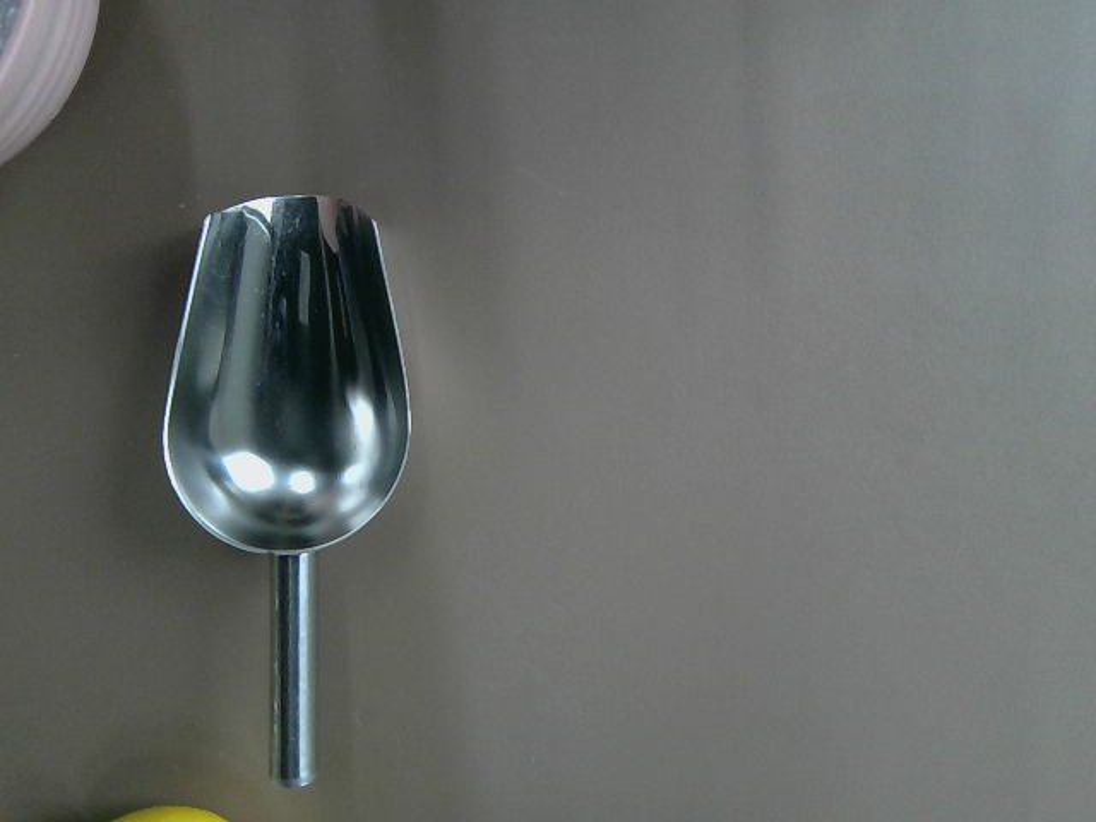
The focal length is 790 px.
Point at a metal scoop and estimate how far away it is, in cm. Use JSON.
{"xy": [286, 420], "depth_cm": 33.3}
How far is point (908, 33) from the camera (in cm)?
34.4
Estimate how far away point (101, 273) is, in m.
0.342
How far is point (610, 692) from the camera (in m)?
0.378
